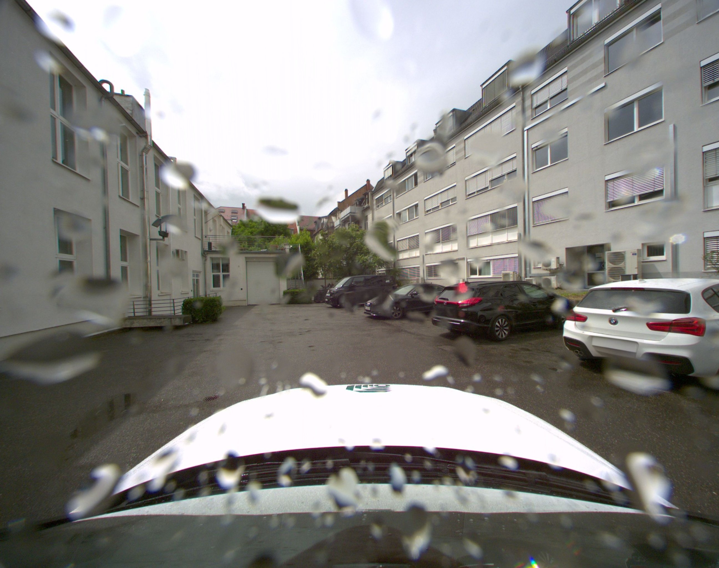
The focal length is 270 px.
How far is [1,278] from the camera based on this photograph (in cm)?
548

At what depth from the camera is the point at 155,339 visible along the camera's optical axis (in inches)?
289

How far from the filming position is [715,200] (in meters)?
9.61

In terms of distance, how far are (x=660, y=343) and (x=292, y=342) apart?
21.7ft

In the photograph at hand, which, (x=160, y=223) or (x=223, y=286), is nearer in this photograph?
(x=160, y=223)

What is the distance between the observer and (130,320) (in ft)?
28.1

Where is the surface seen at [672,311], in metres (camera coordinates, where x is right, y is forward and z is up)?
(4.04, 3.53, -0.37)

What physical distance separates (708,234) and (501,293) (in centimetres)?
960

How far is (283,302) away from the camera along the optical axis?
20.8 meters

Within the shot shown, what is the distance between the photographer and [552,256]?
14.2 meters

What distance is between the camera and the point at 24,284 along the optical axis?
234 inches

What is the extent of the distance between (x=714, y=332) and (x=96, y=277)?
13.6 m

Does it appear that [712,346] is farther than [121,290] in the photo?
No

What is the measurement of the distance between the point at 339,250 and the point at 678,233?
79.7 ft

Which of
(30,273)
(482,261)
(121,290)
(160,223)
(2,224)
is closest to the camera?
(2,224)

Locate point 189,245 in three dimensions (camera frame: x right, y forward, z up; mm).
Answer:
(-10849, 16623, 2269)

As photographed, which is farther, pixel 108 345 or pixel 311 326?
pixel 311 326

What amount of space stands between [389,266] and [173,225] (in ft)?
71.9

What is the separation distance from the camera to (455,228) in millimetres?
21565

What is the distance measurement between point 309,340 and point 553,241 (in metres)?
14.4

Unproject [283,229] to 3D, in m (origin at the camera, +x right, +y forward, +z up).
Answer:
(-15.43, 50.93, 9.87)

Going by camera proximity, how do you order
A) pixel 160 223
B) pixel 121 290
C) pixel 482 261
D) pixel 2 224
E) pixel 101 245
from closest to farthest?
pixel 2 224 < pixel 101 245 < pixel 121 290 < pixel 160 223 < pixel 482 261

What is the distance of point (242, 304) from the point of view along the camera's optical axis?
65.7 ft
